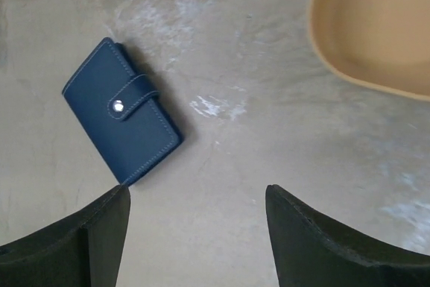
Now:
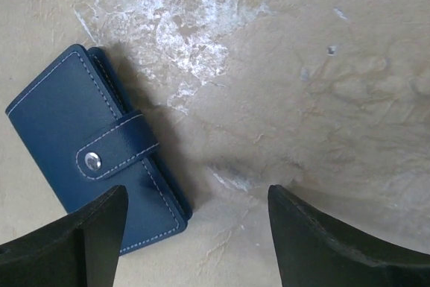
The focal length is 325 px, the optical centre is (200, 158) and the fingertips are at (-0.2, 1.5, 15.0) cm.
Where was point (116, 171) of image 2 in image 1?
[132, 110]
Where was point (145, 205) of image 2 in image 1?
[151, 131]
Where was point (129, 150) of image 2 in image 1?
[139, 93]
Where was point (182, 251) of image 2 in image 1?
[181, 173]
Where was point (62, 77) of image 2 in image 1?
[98, 59]
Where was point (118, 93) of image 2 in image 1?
[132, 65]
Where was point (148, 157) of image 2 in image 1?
[152, 98]
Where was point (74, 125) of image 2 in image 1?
[106, 87]
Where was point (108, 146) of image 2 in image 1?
[127, 93]
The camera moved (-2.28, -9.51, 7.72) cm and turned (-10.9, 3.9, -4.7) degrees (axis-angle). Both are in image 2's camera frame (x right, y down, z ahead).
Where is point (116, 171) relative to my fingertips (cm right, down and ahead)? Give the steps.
Same point in image 1: (132, 110)
Lens distortion: small
Corrected for the turn = (132, 110) rotated by (10.9, -3.9, 4.7) degrees = (112, 36)
Shift in y = 36 - 171 = -135 px
Pixels from centre = 36 - 158 = -122 px
Depth = (focal length * move down - pixels from centre * move ahead) / shift = (325 * (-9.51) - (-122) * 7.72) / (-135) = (-3090.75 - (-941.84)) / (-135) = -2148.91 / (-135) = 15.9 cm
Right of the camera = (x - centre x) * depth / focal length = (116 - 200) * 15.9 / 325 = -4.1 cm
Down from the camera = (y - centre y) * depth / focal length = (171 - 158) * 15.9 / 325 = 0.6 cm
Offset = (right, down, depth) - fingertips = (-4.1, 0.6, 15.9) - (-0.2, 1.5, 15.0) = (-3.9, -0.9, 0.9) cm
Would closing now pinch that exact spot? maybe
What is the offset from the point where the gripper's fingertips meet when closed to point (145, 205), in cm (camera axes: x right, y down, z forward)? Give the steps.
Same point in image 1: (151, 131)
Lens distortion: small
Corrected for the turn = (151, 131) rotated by (10.9, -3.9, 4.7) degrees = (131, 61)
Shift in y = 61 - 205 = -144 px
Pixels from centre = 61 - 158 = -97 px
Depth = (focal length * move down - pixels from centre * move ahead) / shift = (325 * (-9.51) - (-97) * 7.72) / (-144) = (-3090.75 - (-748.84)) / (-144) = -2341.91 / (-144) = 16.3 cm
Right of the camera = (x - centre x) * depth / focal length = (145 - 200) * 16.3 / 325 = -2.8 cm
Down from the camera = (y - centre y) * depth / focal length = (205 - 158) * 16.3 / 325 = 2.4 cm
Offset = (right, down, depth) - fingertips = (-2.8, 2.4, 16.3) - (-0.2, 1.5, 15.0) = (-2.6, 0.9, 1.3) cm
Would closing now pinch that exact spot? maybe
